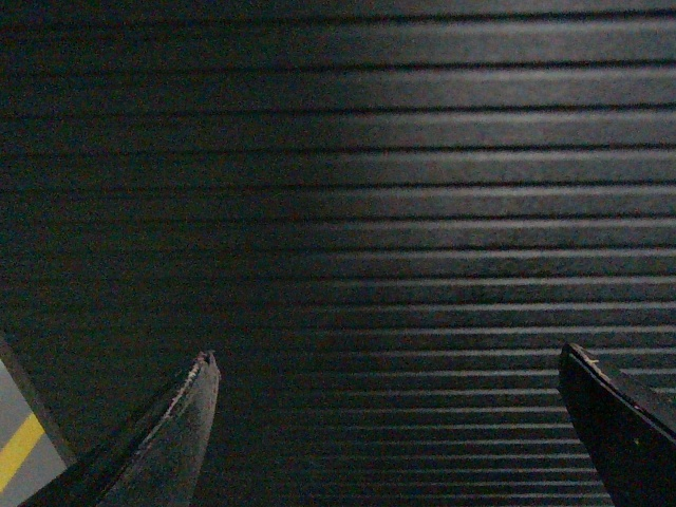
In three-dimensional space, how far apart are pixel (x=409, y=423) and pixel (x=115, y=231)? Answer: Approx. 28.0 centimeters
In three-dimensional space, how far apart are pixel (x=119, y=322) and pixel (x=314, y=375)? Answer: Approx. 15.2 centimeters
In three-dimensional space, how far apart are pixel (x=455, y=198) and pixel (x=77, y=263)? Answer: Approx. 25.8 centimeters
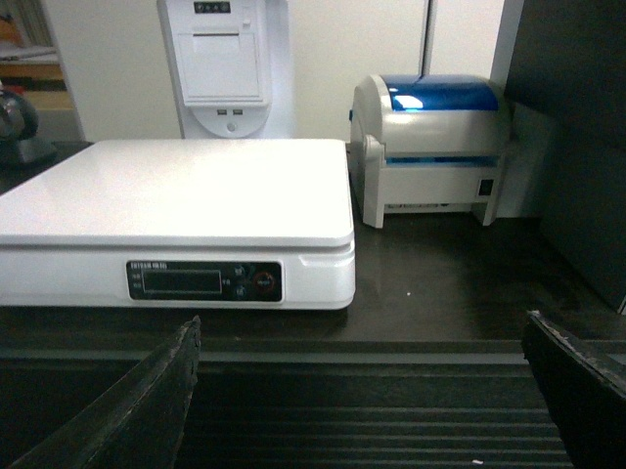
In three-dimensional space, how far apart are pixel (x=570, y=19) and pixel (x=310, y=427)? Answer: Approx. 44.5 centimeters
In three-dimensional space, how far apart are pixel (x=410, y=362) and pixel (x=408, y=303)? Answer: Approx. 5.9 centimeters
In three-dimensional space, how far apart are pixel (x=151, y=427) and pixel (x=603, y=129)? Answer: Approx. 35.9 centimeters
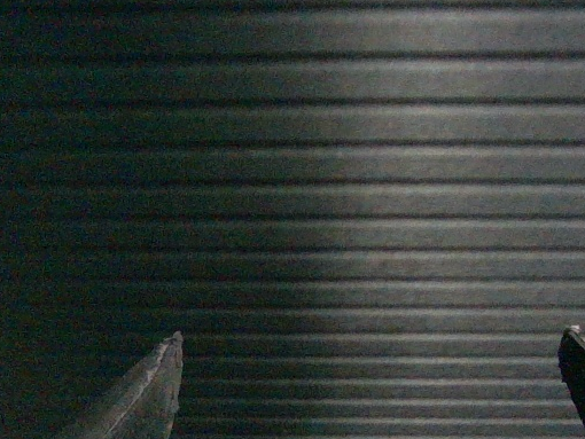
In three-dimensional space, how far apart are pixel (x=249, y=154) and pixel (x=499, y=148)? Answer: Approx. 14.2 centimeters
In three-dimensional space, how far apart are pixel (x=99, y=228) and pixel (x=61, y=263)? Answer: Approx. 3.9 centimeters
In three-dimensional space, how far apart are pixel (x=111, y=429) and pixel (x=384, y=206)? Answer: Approx. 22.7 centimeters
